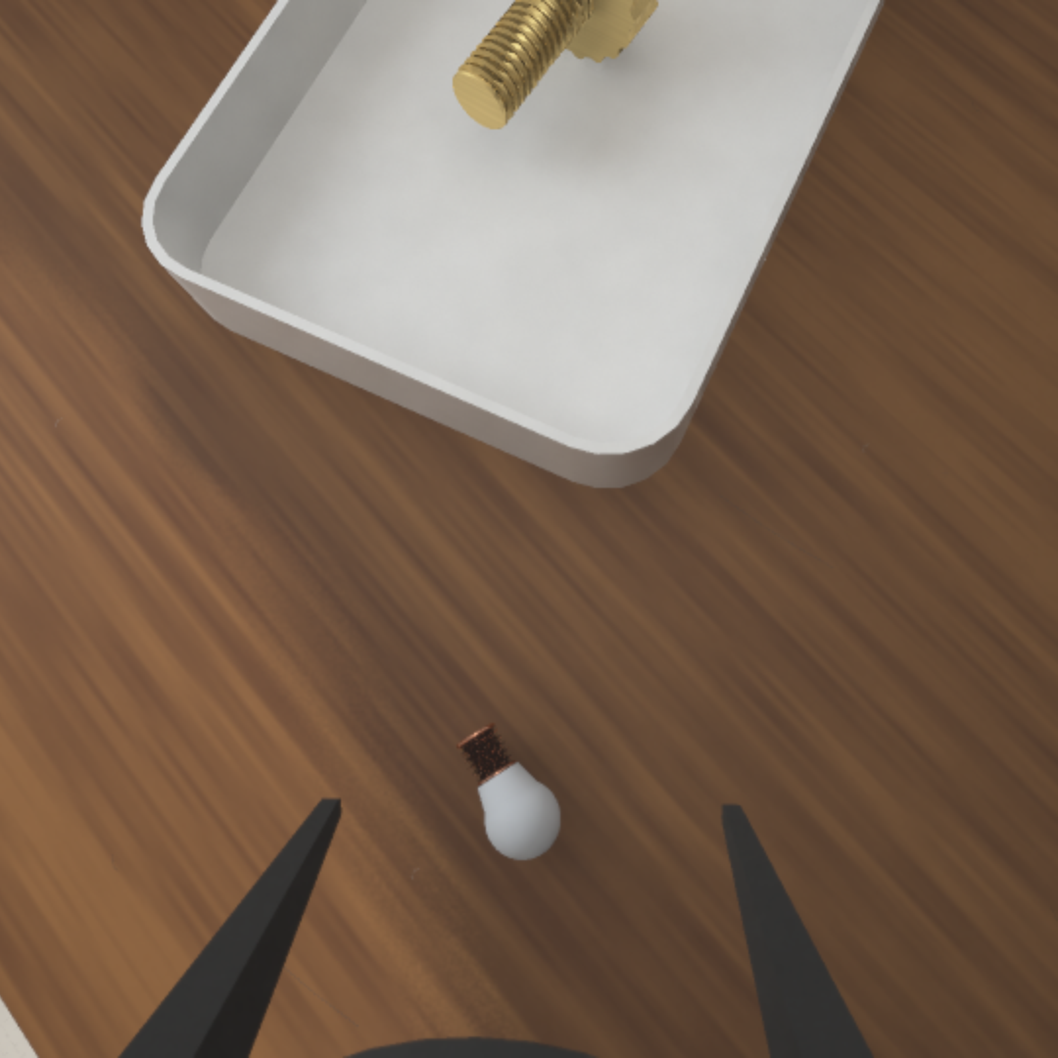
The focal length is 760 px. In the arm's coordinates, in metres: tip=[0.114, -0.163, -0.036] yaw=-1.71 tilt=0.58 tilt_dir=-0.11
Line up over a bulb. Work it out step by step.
Bulb: pixel (512, 798)
Spot straight below the gripper: (544, 788)
Offset right in the image ≈ -0.008 m
Offset up in the image ≈ -0.001 m
Image right, in the arm's axes = (cos(yaw), sin(yaw)) = (cos(-1.71), sin(-1.71)) = (-0.139, -0.990)
Image up, in the arm's axes = (-sin(yaw), cos(yaw)) = (0.990, -0.139)
Move = offset right * image right + offset up * image up = -0.008 * (-0.139, -0.990) + (-0.001) * (0.990, -0.139) = (0.000, 0.008) m
New position = tip + move = (0.114, -0.163) + (0.000, 0.008) = (0.114, -0.155) m
Distance to move = sqrt(0.000^2 + 0.008^2) = 0.008 m
Already lined up (within 0.02 m)? 0.008 < 0.02, so yes
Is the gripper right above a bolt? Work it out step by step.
Bolt: pixel (537, 48)
Spot straight below the gripper: (544, 788)
Offset right in the image ≈ -0.007 m
Offset up in the image ≈ 0.211 m
Image right, in the arm's axes = (cos(yaw), sin(yaw)) = (cos(-1.71), sin(-1.71)) = (-0.139, -0.990)
Image up, in the arm's axes = (-sin(yaw), cos(yaw)) = (0.990, -0.139)
Move = offset right * image right + offset up * image up = -0.007 * (-0.139, -0.990) + 0.211 * (0.990, -0.139) = (0.210, -0.022) m
New position = tip + move = (0.114, -0.163) + (0.210, -0.022) = (0.324, -0.185) m
Distance to move = sqrt(0.210^2 + (-0.022)^2) = 0.211 m
Lined up (within 0.02 m)? 0.211 >= 0.02, so no
